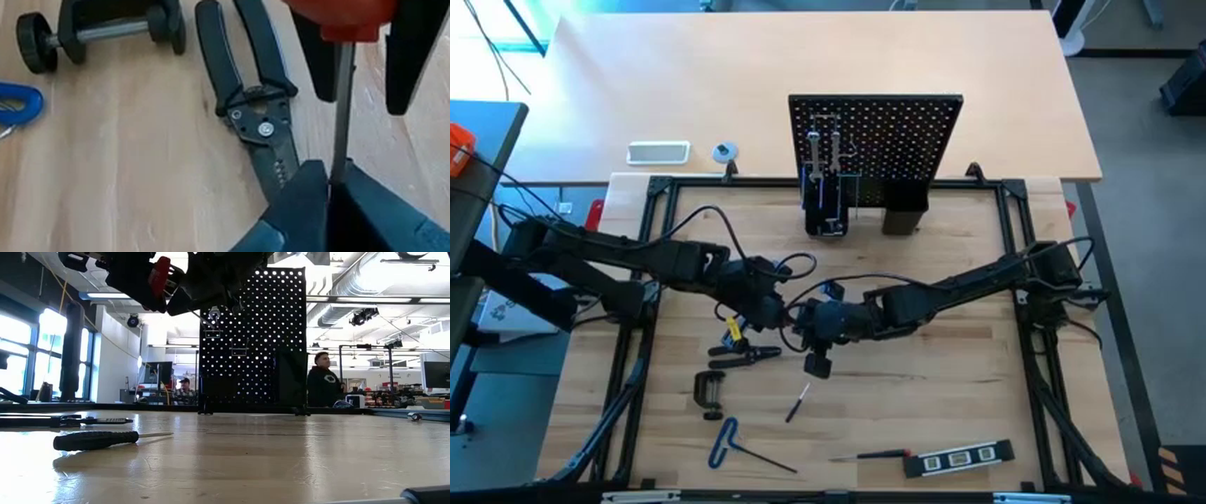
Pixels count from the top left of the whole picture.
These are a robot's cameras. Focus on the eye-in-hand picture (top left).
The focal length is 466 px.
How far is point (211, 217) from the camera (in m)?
0.26
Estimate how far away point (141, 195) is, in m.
0.27
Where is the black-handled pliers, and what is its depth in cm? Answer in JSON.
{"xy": [257, 93], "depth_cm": 28.6}
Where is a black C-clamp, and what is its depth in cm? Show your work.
Pixel: (99, 12)
Endpoints: (15, 31), (182, 8)
Span in the image = sqrt((182 - 15)^2 + (31 - 8)^2) = 169 px
Physical span ≈ 10.2 cm
Distance = focal length * physical span / span in the image = 466 * 10.2 / 169 = 28.1 cm
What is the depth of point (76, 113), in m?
0.30
